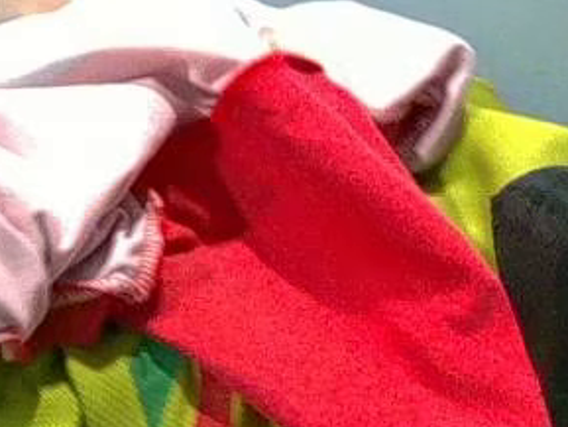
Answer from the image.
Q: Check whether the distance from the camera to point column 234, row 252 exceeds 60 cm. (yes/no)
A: No
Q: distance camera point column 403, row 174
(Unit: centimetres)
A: Around 25 cm
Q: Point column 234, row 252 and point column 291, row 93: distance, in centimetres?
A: Around 6 cm
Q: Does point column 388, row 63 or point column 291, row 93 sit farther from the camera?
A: Point column 388, row 63
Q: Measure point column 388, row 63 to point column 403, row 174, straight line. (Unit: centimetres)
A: Around 7 cm
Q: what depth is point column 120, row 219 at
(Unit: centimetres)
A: Around 23 cm
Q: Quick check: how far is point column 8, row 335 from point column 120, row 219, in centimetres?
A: Around 5 cm
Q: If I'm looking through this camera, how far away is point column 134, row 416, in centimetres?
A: Around 23 cm
